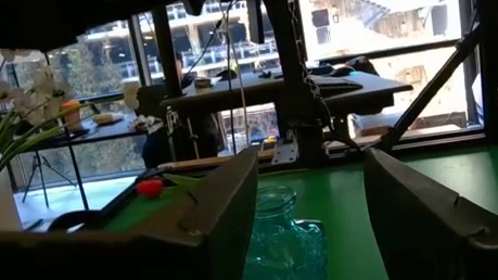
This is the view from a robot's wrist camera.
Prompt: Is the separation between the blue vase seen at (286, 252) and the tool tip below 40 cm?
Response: Yes.

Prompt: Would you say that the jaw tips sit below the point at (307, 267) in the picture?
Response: No.

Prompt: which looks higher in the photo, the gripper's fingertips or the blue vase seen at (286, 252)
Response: The gripper's fingertips.

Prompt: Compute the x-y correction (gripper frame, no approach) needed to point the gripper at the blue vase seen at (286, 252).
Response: Left: 0.7 cm, down: 15.1 cm.

